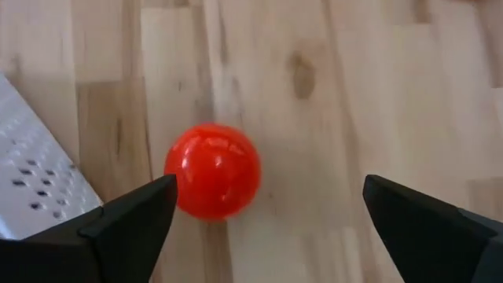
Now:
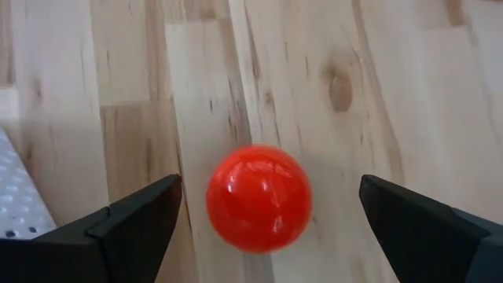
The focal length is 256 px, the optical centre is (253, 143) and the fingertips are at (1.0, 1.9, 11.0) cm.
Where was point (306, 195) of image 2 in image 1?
[255, 171]
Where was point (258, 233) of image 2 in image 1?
[210, 203]
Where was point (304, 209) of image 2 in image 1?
[253, 183]
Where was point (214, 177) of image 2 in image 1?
[172, 149]
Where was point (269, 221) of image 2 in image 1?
[220, 192]
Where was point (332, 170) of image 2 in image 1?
[290, 151]
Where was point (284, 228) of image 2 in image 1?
[233, 199]
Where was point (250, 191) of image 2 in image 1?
[205, 164]
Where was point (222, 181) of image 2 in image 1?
[179, 153]
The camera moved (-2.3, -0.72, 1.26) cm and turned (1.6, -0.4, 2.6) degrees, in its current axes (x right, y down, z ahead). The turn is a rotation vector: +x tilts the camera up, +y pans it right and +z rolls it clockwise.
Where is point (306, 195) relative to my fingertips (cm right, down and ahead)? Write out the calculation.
Match in image 1: (255, 171)
Lens distortion: small
Without the rotation = (255, 171) rotated by (-1.6, 0.4, -2.6) degrees = (258, 178)
Shift in x = 258 - 306 = -48 px
Pixels from centre = 258 - 253 = 5 px
Depth = (focal length · move right - pixels from centre · move ahead) / shift = (256 · (-2.3) - 5 · 1.26) / (-48) = (-588.8 - 6.3) / (-48) = -595.1 / (-48) = 12.4 cm
Right of the camera = (x - centre x) · depth / focal length = (306 - 253) · 12.4 / 256 = 2.6 cm
Down from the camera = (y - centre y) · depth / focal length = (195 - 143) · 12.4 / 256 = 2.5 cm
From the fingertips = (right, down, depth) - fingertips = (2.6, 2.5, 12.4) - (1.0, 1.9, 11.0) = (1.6, 0.6, 1.4) cm
Between the fingers? maybe
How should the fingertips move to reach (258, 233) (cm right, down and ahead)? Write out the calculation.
Match in image 1: (210, 203)
Lens distortion: small
Without the rotation = (210, 203) rotated by (-1.6, 0.4, -2.6) degrees = (214, 212)
Shift in x = 214 - 258 = -44 px
Pixels from centre = 214 - 253 = -39 px
Depth = (focal length · move right - pixels from centre · move ahead) / shift = (256 · (-2.3) - (-39) · 1.26) / (-44) = (-588.8 - (-49.14)) / (-44) = -539.66 / (-44) = 12.3 cm
Right of the camera = (x - centre x) · depth / focal length = (258 - 253) · 12.3 / 256 = 0.2 cm
Down from the camera = (y - centre y) · depth / focal length = (233 - 143) · 12.3 / 256 = 4.3 cm
From the fingertips = (right, down, depth) - fingertips = (0.2, 4.3, 12.3) - (1.0, 1.9, 11.0) = (-0.8, 2.4, 1.3) cm
Between the fingers? no
